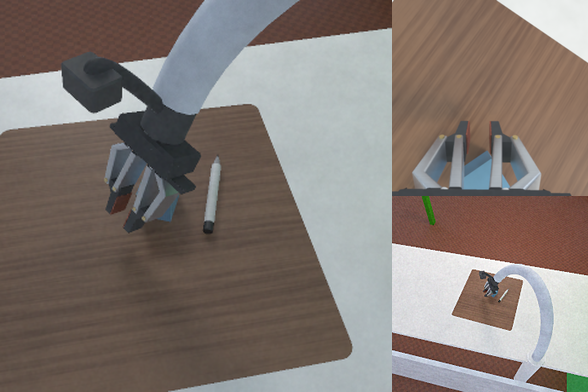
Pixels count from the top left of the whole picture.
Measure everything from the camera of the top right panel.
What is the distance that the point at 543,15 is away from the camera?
246 mm

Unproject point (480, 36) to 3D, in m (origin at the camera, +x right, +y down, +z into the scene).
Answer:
(-0.014, -0.083, 0.231)

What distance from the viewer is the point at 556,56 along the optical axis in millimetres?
242

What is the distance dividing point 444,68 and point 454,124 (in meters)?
0.073

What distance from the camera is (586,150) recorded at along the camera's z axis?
0.235 meters

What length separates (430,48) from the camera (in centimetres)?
22.1

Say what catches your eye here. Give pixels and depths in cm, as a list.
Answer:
- block (480, 173): 17.5 cm

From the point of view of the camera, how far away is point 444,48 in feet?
0.732

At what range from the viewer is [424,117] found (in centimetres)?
21.2

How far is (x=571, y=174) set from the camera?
22.9 cm

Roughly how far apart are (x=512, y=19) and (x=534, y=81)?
0.090 meters

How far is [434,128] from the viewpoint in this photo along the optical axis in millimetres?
212

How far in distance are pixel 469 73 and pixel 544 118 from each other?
11.5 centimetres

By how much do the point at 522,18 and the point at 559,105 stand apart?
0.427 ft

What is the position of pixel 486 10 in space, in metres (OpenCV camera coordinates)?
(-0.005, -0.119, 0.236)
